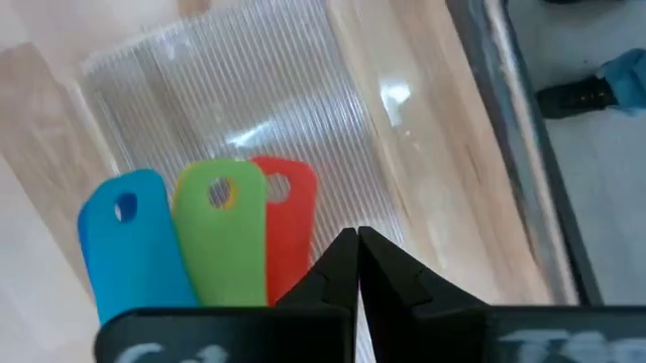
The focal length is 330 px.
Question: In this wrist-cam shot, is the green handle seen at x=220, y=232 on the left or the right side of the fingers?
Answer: Left.

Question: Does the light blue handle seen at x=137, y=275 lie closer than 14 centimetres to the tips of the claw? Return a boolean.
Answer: True

